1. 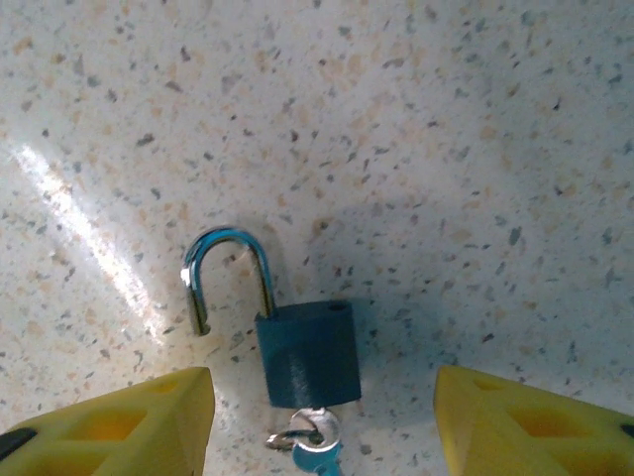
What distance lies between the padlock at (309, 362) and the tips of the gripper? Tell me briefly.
It's 0.7 cm.
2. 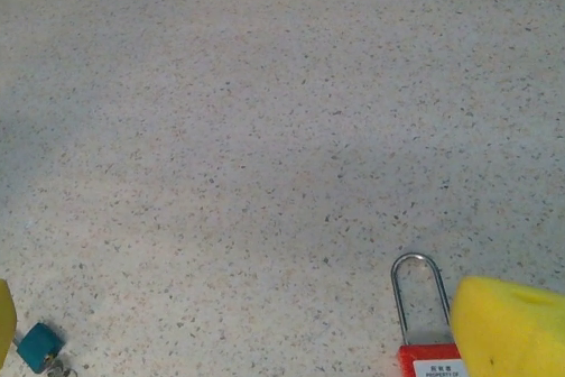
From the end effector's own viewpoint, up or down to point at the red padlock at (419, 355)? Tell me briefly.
Down from the camera's view.
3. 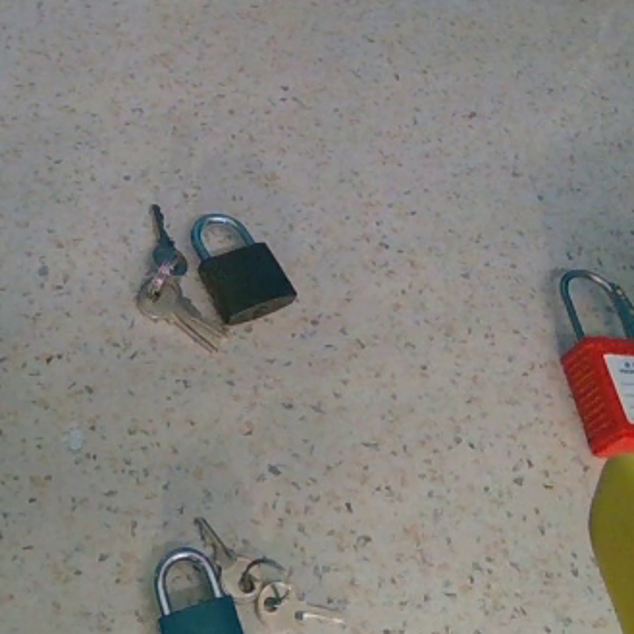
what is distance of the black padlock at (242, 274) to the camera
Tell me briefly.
Its depth is about 30.6 cm.
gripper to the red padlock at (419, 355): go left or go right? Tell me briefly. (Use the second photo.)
Right!
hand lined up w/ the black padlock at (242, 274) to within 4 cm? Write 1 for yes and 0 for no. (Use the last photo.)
0
